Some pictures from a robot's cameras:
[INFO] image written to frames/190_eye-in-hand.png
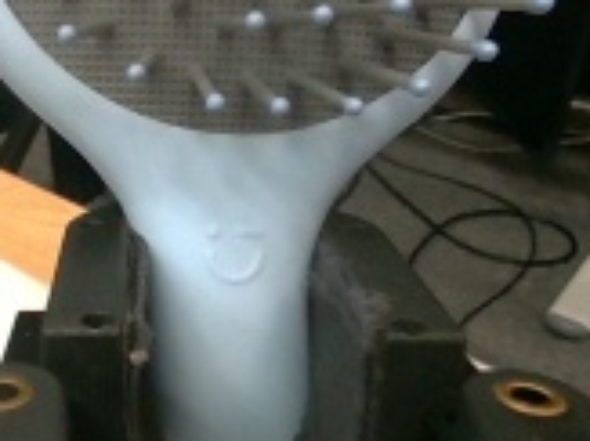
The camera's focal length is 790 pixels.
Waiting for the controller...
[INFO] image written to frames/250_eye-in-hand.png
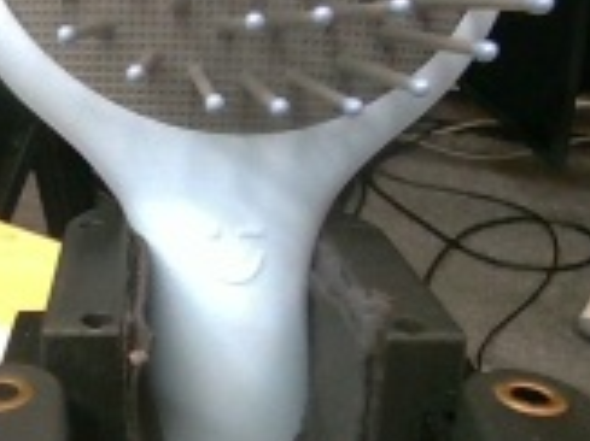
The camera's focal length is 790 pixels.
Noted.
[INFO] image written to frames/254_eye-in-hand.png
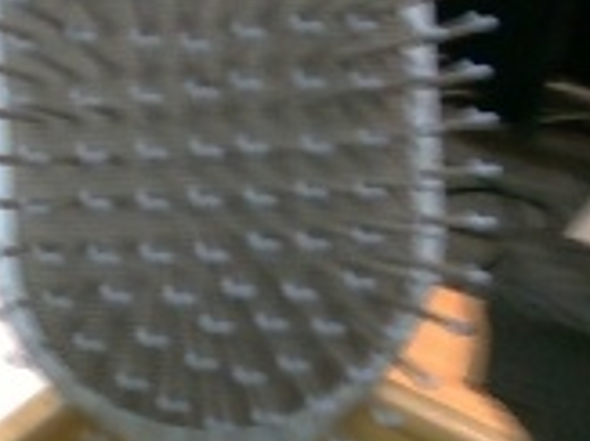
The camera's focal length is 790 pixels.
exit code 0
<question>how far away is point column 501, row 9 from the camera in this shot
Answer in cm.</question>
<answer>That's 166 cm.</answer>
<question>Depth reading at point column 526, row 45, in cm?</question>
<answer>166 cm or so.</answer>
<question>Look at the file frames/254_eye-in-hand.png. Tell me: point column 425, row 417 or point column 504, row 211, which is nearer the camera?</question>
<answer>Point column 425, row 417, it seems.</answer>
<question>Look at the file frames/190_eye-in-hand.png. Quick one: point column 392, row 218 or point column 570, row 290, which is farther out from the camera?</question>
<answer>That would be point column 392, row 218.</answer>
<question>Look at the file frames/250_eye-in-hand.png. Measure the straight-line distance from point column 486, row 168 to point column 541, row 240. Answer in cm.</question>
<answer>I'd say 30 cm.</answer>
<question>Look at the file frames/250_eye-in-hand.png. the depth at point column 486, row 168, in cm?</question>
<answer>Around 188 cm.</answer>
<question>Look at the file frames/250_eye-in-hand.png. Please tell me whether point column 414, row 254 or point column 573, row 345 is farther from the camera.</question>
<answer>I'd go with point column 414, row 254.</answer>
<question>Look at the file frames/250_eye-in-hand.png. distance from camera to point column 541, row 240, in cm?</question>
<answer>Estimated at 163 cm.</answer>
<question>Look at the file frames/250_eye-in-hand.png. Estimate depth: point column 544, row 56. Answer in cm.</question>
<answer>Roughly 164 cm.</answer>
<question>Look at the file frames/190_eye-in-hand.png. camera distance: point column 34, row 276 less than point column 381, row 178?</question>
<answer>Yep.</answer>
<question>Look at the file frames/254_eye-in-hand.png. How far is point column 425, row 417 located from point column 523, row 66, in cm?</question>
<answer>Roughly 164 cm in a straight line.</answer>
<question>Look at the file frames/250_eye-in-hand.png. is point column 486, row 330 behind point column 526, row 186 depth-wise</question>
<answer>Nope.</answer>
